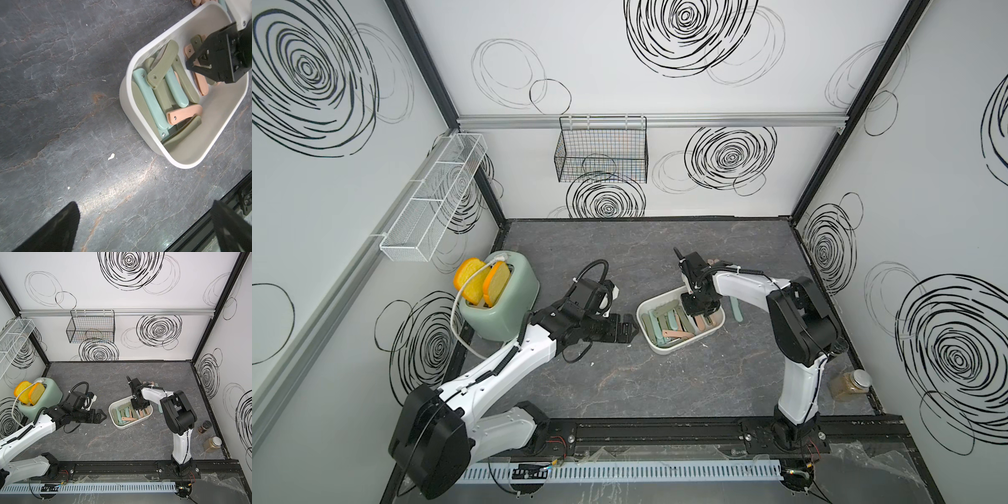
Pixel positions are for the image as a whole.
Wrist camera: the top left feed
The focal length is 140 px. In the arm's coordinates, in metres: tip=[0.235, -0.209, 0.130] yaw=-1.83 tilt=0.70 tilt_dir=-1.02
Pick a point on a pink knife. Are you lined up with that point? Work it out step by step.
Pink knife: pixel (200, 85)
Where the gripper would land if lowered straight down: (101, 167)
Error right in the picture ≈ 0.199 m
Error up in the picture ≈ 0.136 m
Picture right, in the arm's axes = (cos(yaw), sin(yaw)) = (cos(-1.83), sin(-1.83)) = (-0.256, -0.967)
Picture up, in the arm's axes = (-sin(yaw), cos(yaw)) = (0.967, -0.256)
Move = error right × picture right + error up × picture up = 0.199 × (-0.256, -0.967) + 0.136 × (0.967, -0.256) = (0.081, -0.227) m
New position = tip + move = (0.235, -0.209) + (0.081, -0.227) = (0.316, -0.436) m
Distance to move = √(0.081² + (-0.227)²) = 0.241 m
Lined up (within 0.02 m)? 0.241 ≥ 0.02, so no
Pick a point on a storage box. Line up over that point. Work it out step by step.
Storage box: pixel (189, 152)
Where the gripper would land if lowered straight down: (101, 167)
Error right in the picture ≈ 0.125 m
Error up in the picture ≈ 0.015 m
Picture right, in the arm's axes = (cos(yaw), sin(yaw)) = (cos(-1.83), sin(-1.83)) = (-0.256, -0.967)
Picture up, in the arm's axes = (-sin(yaw), cos(yaw)) = (0.967, -0.256)
Move = error right × picture right + error up × picture up = 0.125 × (-0.256, -0.967) + 0.015 × (0.967, -0.256) = (-0.017, -0.125) m
New position = tip + move = (0.235, -0.209) + (-0.017, -0.125) = (0.218, -0.334) m
Distance to move = √((-0.017)² + (-0.125)²) = 0.126 m
Lined up before the move (within 0.02 m)? 0.126 ≥ 0.02, so no
